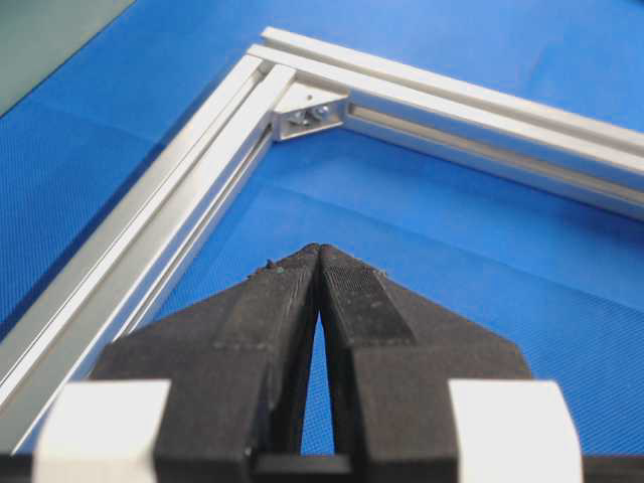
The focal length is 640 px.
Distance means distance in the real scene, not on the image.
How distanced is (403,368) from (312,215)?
223 millimetres

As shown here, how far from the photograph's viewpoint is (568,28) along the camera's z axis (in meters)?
0.416

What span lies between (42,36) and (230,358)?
0.348 metres

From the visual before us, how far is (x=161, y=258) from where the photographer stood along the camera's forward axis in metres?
0.249

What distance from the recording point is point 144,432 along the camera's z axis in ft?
0.209

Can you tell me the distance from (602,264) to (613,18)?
227 millimetres

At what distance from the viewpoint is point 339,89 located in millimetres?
320

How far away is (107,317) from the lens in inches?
8.98

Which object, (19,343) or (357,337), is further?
(19,343)

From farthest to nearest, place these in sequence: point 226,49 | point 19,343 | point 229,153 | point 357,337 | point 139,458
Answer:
point 226,49
point 229,153
point 19,343
point 357,337
point 139,458

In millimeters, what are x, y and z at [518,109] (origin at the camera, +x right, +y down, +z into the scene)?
(100, -62, 308)

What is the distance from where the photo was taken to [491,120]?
305mm

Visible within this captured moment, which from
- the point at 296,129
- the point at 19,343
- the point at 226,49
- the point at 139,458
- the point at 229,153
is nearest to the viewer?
the point at 139,458

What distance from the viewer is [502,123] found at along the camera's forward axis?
303mm

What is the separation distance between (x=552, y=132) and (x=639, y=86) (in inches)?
4.68

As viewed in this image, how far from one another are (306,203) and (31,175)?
12.9 cm

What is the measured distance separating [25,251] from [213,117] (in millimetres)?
104

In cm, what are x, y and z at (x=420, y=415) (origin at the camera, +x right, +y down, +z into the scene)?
(1.1, 1.8, 6.6)

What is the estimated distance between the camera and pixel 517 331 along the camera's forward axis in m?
0.259

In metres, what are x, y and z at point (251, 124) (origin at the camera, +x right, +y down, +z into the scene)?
(-0.028, -0.053, 0.299)

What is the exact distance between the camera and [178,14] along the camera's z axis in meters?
0.396

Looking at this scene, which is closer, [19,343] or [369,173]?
[19,343]
